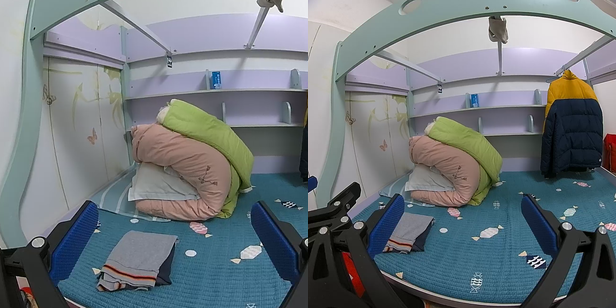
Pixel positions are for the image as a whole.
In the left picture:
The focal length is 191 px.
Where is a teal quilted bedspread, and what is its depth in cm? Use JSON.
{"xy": [205, 290], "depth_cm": 47.3}
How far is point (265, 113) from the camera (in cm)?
119.2
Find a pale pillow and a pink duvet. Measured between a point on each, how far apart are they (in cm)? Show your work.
Pale pillow: at (159, 187), depth ≈ 91.4 cm
Pink duvet: at (183, 172), depth ≈ 88.8 cm
Difference across the image ≈ 14.1 cm
Depth difference = 91.4 − 88.8 = 2.6 cm
Distance = √(difference across the image² + depth difference²) = √(14.1² + 2.6²) = 14.3 cm
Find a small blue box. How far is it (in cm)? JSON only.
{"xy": [216, 80], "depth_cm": 119.6}
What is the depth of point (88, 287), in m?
0.48
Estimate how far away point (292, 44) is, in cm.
99.8
